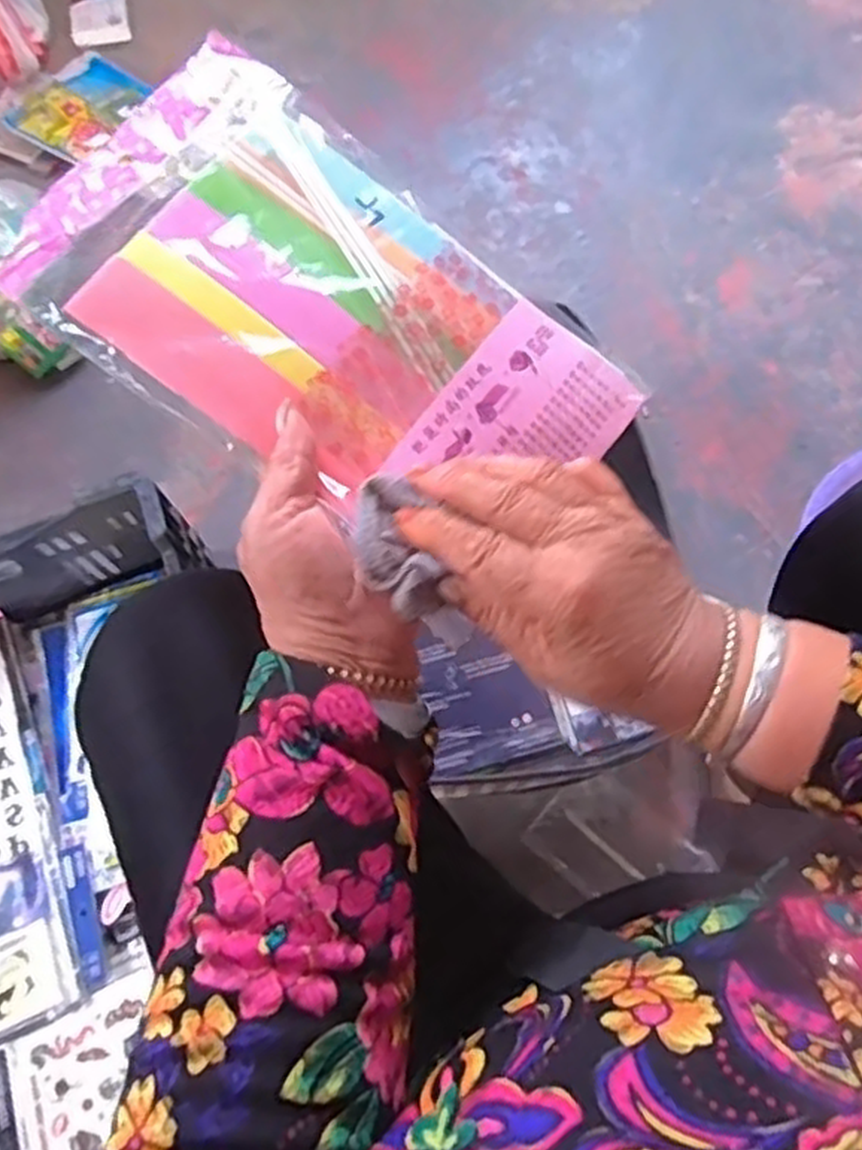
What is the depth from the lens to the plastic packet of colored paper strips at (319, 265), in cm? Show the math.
Edge pixels: (180, 67), (638, 446)
Physical size across the view ≈ 27.5 cm
Size in pixels = sqrt((638 - 180)^2 + (446 - 67)^2) = 594 px
Focal length ≈ 830 px
Depth = focal length * physical size / size in pixels = 830 * 27.5 / 594 = 38.4 cm
